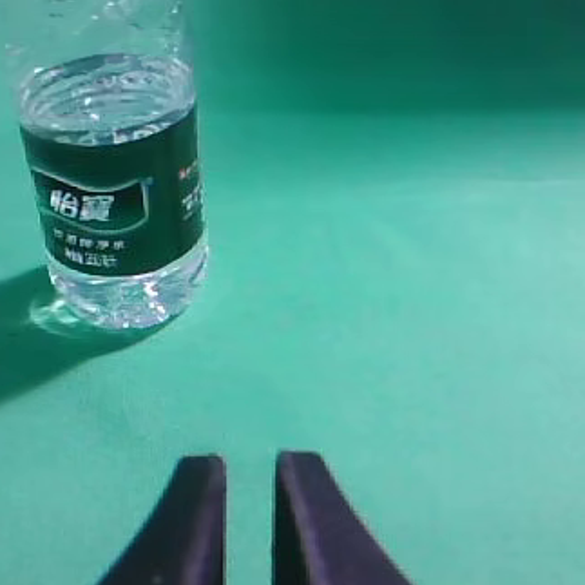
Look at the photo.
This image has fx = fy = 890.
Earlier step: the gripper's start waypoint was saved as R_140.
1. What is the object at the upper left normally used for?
It is used for holding drinking water.
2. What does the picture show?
A clear plastic bottle with a dark green label stands on a green surface, with two dark gripper fingers at the bottom edge.
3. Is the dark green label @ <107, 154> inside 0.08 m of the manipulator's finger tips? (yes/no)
No.
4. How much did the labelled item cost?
I can't tell its price from the photo.
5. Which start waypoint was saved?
Waypoint R_140.
